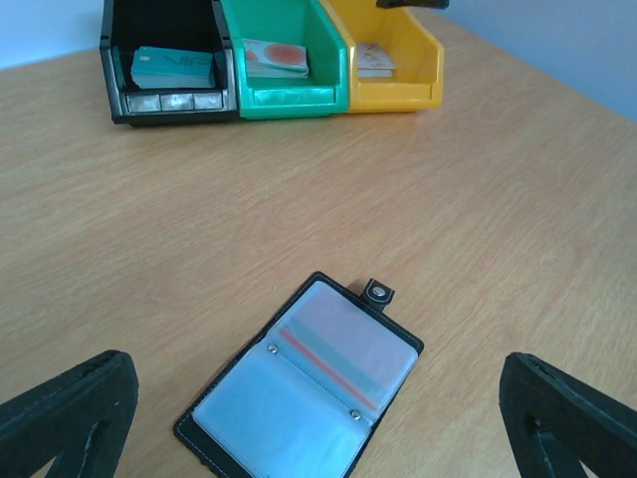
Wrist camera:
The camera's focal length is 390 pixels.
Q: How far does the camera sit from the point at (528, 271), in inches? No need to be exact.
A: 14 inches
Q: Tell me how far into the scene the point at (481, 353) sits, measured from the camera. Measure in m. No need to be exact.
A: 0.30 meters
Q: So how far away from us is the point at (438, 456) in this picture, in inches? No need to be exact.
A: 10 inches
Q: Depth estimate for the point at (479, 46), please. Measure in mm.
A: 645 millimeters
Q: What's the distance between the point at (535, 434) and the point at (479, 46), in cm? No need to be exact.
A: 71 centimeters
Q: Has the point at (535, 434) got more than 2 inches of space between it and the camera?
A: Yes
